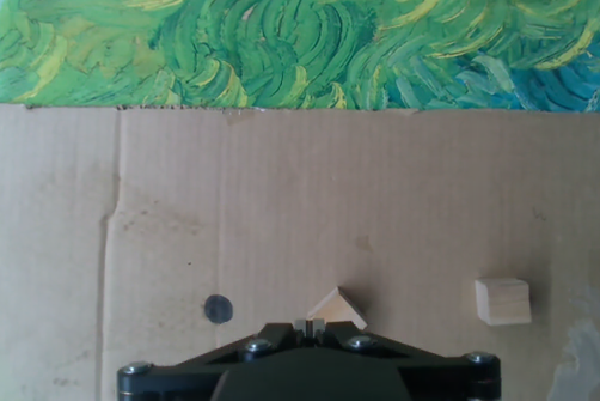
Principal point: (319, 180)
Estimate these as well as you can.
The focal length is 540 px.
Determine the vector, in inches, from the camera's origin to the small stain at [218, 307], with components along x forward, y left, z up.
(16.3, 3.1, -3.8)

